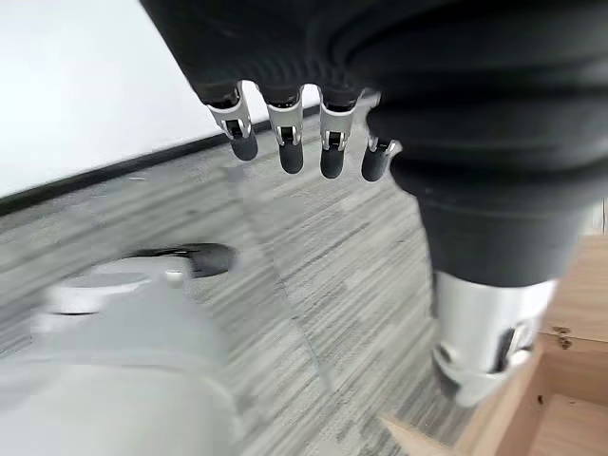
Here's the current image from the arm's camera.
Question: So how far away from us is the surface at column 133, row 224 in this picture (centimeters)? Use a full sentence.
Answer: From the lens, the surface at column 133, row 224 is about 50.0 centimeters away.

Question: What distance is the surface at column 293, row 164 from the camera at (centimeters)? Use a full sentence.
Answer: From the lens, the surface at column 293, row 164 is about 20.3 centimeters away.

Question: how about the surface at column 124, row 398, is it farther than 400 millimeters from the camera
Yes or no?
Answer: no

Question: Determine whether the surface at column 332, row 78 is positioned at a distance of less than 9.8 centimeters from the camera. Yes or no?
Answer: yes

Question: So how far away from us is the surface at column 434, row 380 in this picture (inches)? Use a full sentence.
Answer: The estimated depth of the surface at column 434, row 380 from the camera is 35.6 inches.

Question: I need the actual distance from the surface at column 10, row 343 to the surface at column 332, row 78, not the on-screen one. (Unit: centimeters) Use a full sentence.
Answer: The 3D distance between the surface at column 10, row 343 and the surface at column 332, row 78 comes to 57.8 centimeters.

